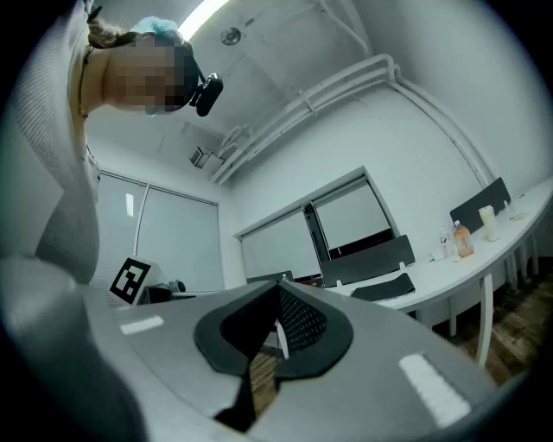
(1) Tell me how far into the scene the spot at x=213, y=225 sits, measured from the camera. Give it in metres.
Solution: 1.973
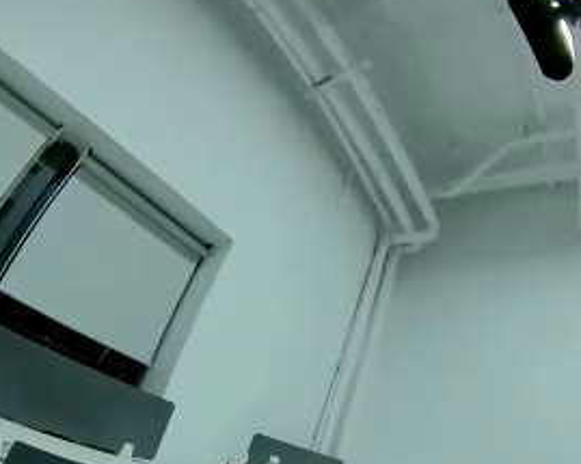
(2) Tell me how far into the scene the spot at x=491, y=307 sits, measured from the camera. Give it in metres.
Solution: 1.954
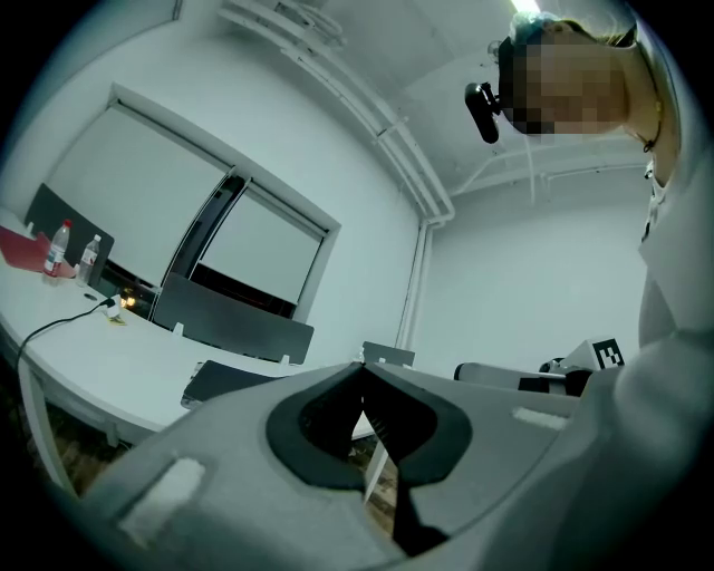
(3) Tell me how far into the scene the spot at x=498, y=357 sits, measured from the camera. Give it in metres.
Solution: 1.237
